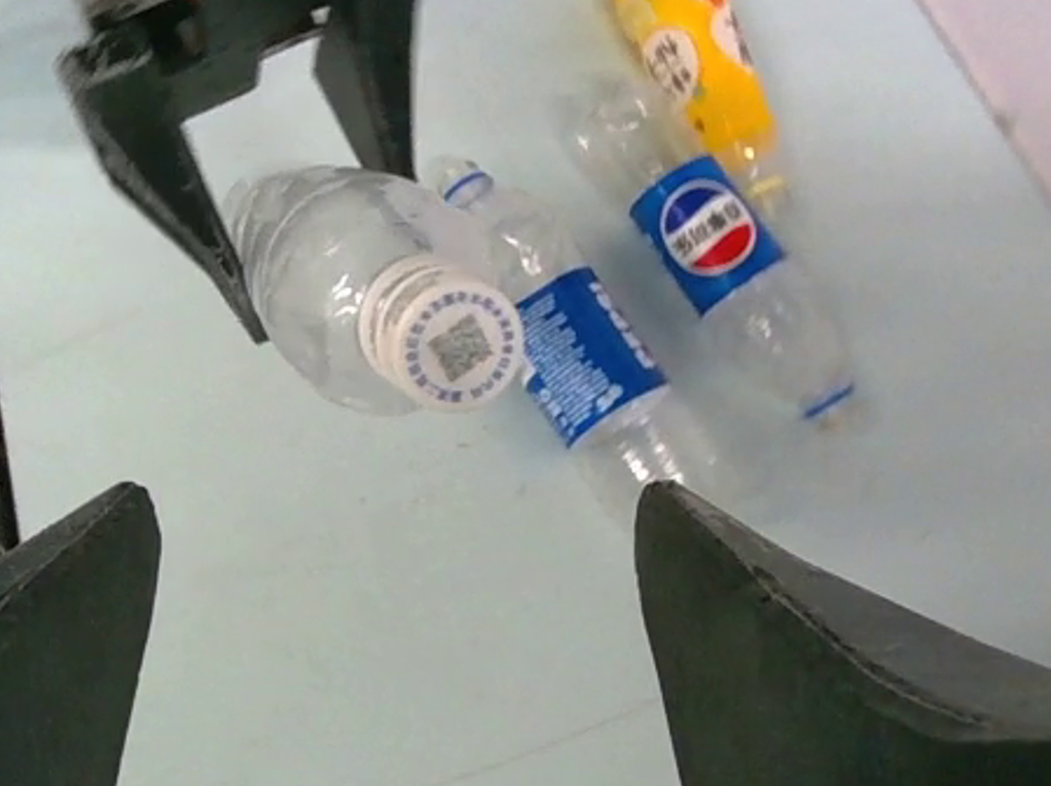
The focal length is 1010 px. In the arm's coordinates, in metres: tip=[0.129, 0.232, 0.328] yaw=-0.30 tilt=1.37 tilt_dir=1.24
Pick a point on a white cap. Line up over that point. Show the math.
White cap: at (441, 319)
Spot straight below the gripper: (272, 765)
Offset right in the picture ≈ 0.016 m
Offset up in the picture ≈ 0.053 m
Picture right, in the arm's axes = (cos(yaw), sin(yaw)) = (cos(-0.30), sin(-0.30)) = (0.955, -0.296)
Picture up, in the arm's axes = (-sin(yaw), cos(yaw)) = (0.296, 0.955)
Move = offset right × picture right + offset up × picture up = 0.016 × (0.955, -0.296) + 0.053 × (0.296, 0.955) = (0.031, 0.046) m
New position = tip + move = (0.129, 0.232) + (0.031, 0.046) = (0.160, 0.278) m
Length of the move = √(0.031² + 0.046²) = 0.055 m
Already lined up (within 0.02 m)? 0.055 ≥ 0.02, so no
